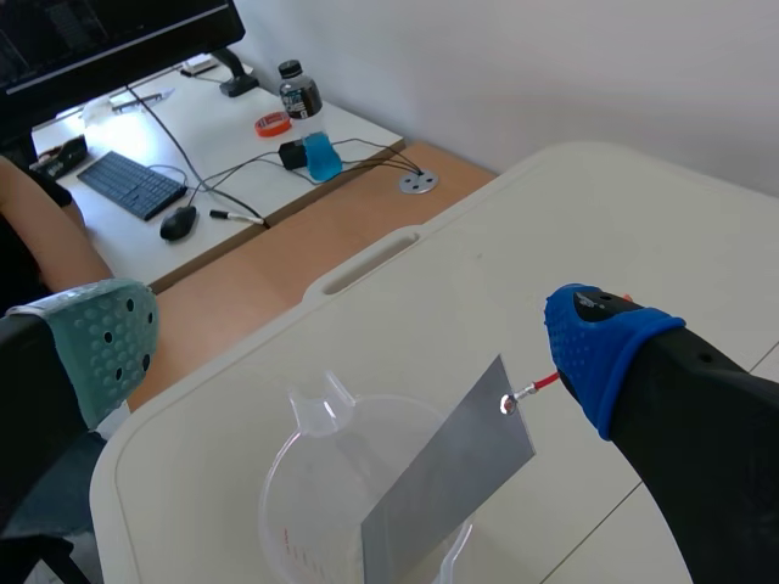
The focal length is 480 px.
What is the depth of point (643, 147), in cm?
60.1
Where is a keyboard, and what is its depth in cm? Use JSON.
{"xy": [139, 189], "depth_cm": 106.9}
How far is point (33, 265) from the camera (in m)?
0.69
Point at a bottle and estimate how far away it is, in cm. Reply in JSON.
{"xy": [301, 100], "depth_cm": 83.9}
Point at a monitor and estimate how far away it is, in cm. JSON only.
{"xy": [68, 51], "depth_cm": 102.5}
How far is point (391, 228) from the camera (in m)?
0.82
